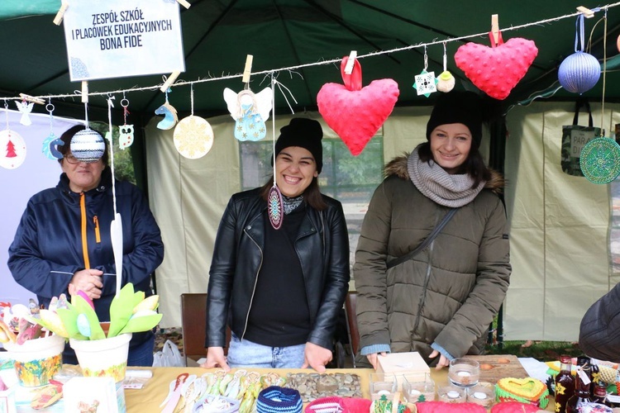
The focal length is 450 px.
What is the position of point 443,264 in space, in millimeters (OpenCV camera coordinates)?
(510, 223, 1728)

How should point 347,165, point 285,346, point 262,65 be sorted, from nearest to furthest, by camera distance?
point 285,346 → point 262,65 → point 347,165

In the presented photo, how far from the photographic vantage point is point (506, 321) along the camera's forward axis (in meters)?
3.83

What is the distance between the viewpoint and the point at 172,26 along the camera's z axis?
138 centimetres

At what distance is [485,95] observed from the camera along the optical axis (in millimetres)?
2449

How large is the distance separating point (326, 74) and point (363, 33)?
664 millimetres

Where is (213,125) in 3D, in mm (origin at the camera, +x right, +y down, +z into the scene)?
(-819, -693, 3846)

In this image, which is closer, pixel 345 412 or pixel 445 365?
pixel 345 412

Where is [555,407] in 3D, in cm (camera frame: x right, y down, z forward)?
(74, 61, 136)

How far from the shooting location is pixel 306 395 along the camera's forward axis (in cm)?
144

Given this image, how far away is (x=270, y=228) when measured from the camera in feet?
6.42

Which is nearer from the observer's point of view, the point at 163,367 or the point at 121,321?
the point at 121,321

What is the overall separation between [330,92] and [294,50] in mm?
1656

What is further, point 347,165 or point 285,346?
point 347,165

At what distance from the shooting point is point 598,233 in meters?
3.55

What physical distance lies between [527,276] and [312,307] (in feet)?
8.30

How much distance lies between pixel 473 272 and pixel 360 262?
1.44ft

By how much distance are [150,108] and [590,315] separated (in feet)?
11.8

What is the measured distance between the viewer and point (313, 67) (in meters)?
2.99

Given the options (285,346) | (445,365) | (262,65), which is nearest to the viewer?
(445,365)

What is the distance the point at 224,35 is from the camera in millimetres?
2594

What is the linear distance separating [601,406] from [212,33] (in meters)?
2.45

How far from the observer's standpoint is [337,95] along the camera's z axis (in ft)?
4.26
